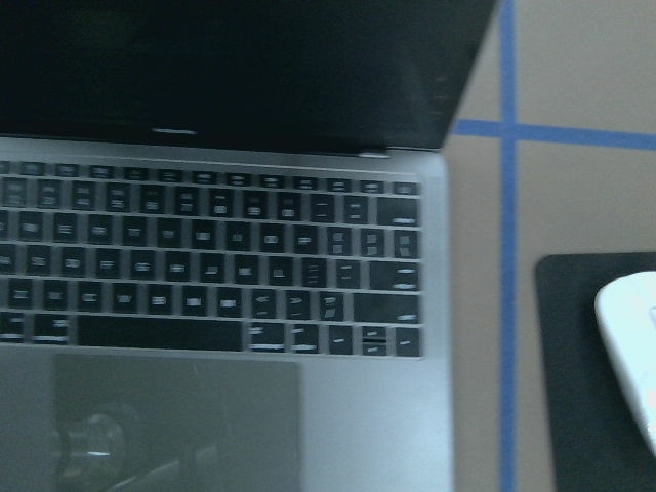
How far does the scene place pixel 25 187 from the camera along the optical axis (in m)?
0.270

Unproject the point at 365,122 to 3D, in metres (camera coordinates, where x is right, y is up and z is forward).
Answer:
(0.020, 0.067, 0.254)

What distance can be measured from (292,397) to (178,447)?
6.9cm

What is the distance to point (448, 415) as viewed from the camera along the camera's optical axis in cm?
27.2

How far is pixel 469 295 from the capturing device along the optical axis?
0.283m

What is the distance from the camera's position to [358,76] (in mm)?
215

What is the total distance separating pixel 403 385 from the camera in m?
0.269

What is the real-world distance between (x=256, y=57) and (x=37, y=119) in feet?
0.466

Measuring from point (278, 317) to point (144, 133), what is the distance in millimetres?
129

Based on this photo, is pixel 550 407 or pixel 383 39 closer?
pixel 383 39

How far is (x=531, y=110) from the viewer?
28.9 cm

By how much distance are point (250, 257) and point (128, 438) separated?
0.394 feet

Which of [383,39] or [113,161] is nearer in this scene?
[383,39]

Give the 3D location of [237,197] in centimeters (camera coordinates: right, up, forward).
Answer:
(-5.2, 2.9, 27.3)

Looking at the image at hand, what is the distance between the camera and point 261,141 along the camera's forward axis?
273 millimetres

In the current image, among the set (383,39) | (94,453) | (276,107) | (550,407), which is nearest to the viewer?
(383,39)

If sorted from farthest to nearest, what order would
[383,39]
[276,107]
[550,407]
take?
[550,407] > [276,107] > [383,39]

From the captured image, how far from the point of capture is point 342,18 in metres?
0.180

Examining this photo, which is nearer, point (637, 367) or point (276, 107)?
point (276, 107)

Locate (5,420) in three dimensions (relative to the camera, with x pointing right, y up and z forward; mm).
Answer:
(-178, -95, 261)

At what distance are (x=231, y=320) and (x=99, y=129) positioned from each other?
5.13 inches

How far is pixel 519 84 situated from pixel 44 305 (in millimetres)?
306

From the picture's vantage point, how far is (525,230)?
286mm
